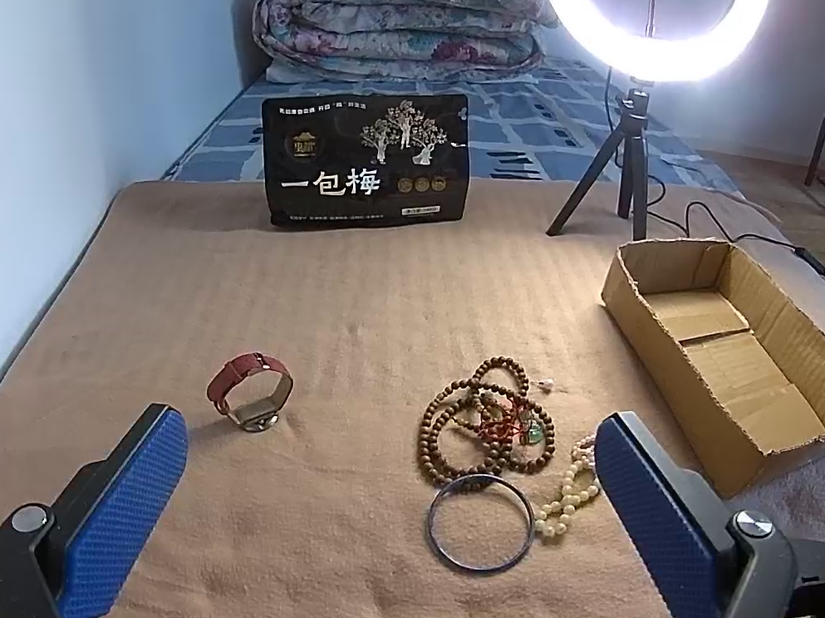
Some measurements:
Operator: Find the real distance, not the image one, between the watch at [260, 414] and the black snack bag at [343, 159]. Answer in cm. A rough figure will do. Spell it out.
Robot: Thirty-one centimetres
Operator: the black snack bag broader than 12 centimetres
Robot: Yes
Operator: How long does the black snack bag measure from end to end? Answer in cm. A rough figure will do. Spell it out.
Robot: Twenty-four centimetres
